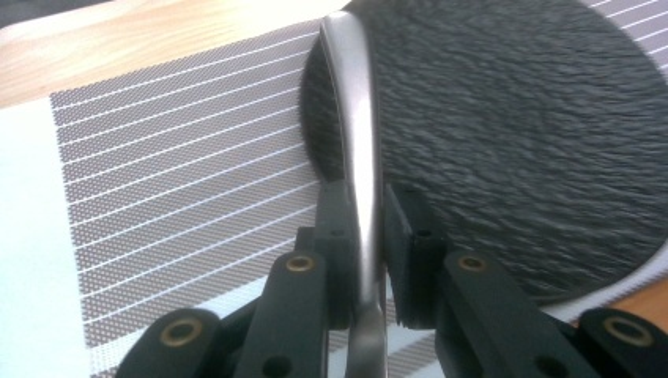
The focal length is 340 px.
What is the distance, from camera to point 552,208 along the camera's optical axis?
0.172 meters

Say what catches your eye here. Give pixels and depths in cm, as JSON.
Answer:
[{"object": "mat", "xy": [180, 158], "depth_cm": 19.0}, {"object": "plate", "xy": [511, 133], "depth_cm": 18.9}, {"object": "thin metal handle", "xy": [358, 150], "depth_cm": 9.6}]

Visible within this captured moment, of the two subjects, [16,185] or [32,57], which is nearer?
[16,185]

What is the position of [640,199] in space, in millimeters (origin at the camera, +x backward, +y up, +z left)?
(-171, -5, -154)

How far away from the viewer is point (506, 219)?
168mm

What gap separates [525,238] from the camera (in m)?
0.164

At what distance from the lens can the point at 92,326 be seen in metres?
0.156

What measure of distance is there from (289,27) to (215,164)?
10.8 cm

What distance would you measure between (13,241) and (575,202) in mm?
285

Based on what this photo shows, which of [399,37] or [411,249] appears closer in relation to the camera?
[411,249]

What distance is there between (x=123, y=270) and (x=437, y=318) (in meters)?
0.156

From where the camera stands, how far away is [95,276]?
0.165 m

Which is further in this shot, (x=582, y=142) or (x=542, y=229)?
(x=582, y=142)

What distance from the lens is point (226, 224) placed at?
17.7 cm

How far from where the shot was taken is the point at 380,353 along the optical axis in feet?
0.277

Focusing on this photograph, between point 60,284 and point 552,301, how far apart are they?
0.228 metres

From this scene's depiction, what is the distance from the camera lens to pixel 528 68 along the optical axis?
204mm

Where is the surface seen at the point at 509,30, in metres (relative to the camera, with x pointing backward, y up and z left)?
(-0.212, 0.099, -0.110)
